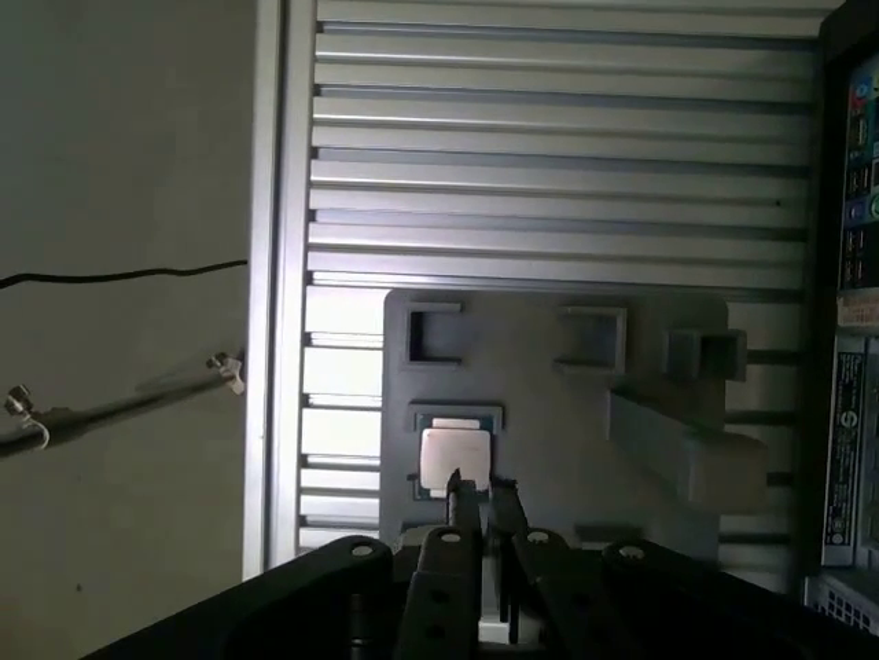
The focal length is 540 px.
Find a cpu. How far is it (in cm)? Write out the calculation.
Pixel: (455, 458)
Endpoints: (419, 462), (491, 462)
Apparent size = 491 - 419 = 72 px
Real size: about 4.3 cm
Depth = focal length * real size / apparent size = 540 * 4.3 / 72 = 32.2 cm
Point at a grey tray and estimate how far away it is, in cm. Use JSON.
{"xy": [550, 399], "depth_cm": 34.3}
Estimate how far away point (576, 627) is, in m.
0.081
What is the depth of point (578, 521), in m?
0.345
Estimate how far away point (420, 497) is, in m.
0.336
